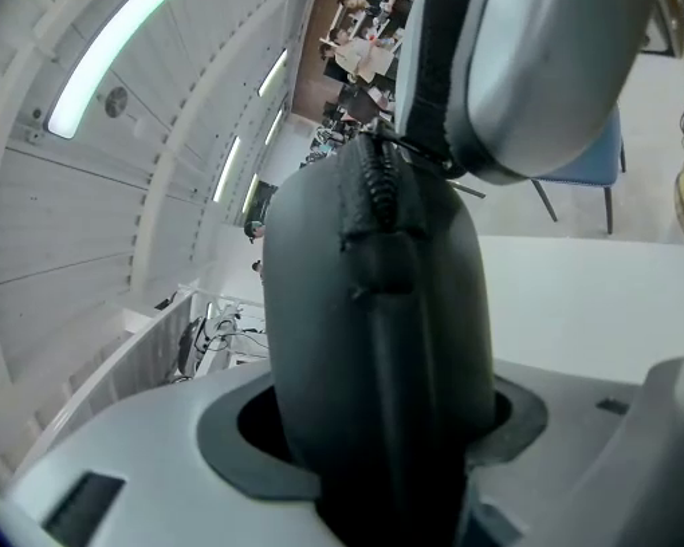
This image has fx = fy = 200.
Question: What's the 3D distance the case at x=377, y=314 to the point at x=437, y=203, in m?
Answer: ~0.041 m

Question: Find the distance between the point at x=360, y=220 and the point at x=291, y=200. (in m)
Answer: That's roughly 0.025 m.

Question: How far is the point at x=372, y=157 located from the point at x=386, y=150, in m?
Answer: Close to 0.008 m.

